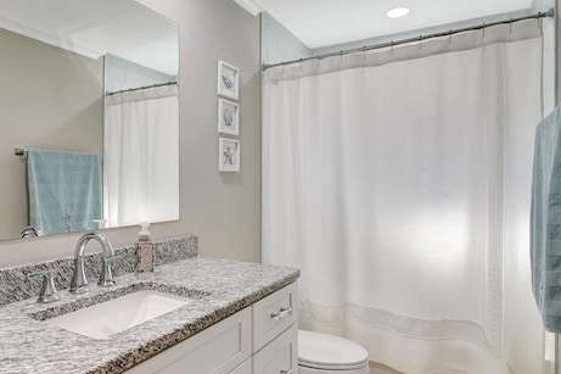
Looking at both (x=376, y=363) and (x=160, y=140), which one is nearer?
(x=160, y=140)

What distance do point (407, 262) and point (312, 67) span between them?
1279mm

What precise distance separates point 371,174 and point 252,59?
1.02m

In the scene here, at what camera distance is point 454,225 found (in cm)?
206

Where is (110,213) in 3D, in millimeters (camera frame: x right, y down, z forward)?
(-670, 106, 1482)

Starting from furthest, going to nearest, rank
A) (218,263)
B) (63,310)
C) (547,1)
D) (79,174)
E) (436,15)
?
(436,15) → (547,1) → (218,263) → (79,174) → (63,310)

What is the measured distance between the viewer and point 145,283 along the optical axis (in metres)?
1.36

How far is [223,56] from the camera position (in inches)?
85.8

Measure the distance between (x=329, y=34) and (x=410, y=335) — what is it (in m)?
2.14

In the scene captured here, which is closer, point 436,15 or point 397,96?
point 397,96

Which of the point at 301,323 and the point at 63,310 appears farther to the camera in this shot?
the point at 301,323

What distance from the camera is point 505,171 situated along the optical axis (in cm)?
195

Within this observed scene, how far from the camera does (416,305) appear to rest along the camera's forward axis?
6.97 ft

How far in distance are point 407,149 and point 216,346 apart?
5.06 feet

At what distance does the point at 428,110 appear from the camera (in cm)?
213

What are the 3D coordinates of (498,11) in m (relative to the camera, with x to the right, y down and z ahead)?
(1.40, -1.13, 2.70)

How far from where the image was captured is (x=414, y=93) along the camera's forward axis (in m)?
2.18

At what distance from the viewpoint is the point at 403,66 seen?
2206 millimetres

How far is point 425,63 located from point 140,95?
147 centimetres

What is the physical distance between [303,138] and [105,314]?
1604 millimetres

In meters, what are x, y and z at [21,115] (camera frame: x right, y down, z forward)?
(-0.81, -0.22, 1.18)

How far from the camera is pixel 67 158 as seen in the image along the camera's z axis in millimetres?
1338

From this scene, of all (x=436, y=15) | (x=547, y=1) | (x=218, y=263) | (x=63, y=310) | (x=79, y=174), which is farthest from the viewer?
(x=436, y=15)
